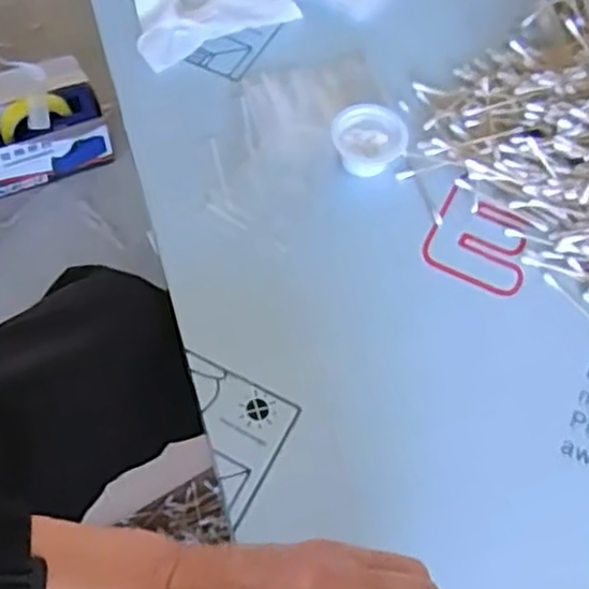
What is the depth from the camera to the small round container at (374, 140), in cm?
55.9
